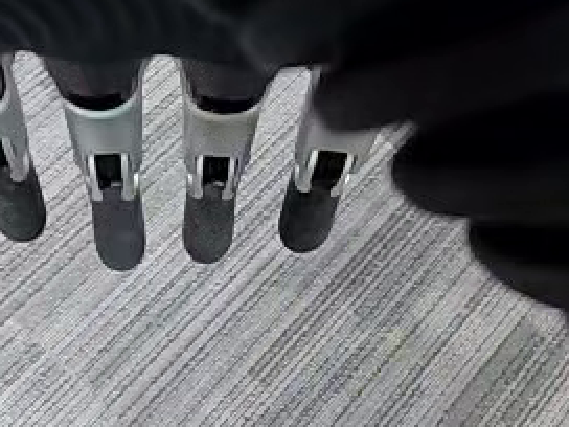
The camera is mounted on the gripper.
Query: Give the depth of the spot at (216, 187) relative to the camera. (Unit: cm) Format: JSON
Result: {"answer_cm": 20.4}
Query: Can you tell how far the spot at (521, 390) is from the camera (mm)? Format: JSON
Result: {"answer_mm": 655}
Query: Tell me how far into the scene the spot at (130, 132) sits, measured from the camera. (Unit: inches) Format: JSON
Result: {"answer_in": 7.0}
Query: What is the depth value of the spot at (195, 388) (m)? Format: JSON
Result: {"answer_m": 0.574}
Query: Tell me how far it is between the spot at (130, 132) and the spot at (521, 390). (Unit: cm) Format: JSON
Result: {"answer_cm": 57.8}
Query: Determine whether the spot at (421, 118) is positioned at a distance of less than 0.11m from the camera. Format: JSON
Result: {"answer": true}
